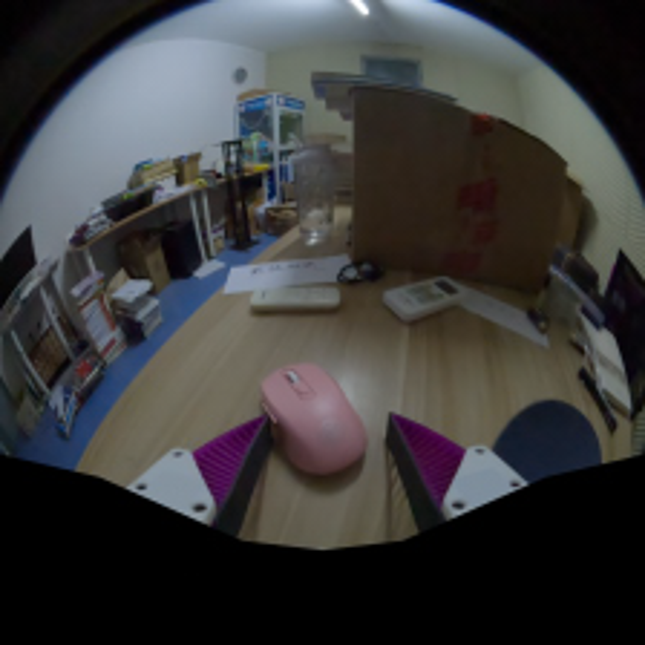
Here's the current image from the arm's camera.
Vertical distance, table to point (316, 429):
3.8 cm
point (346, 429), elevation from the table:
3.3 cm
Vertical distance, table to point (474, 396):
0.0 cm
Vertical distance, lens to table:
19.4 cm
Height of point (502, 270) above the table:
3.4 cm
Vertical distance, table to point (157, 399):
0.0 cm
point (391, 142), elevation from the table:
21.8 cm
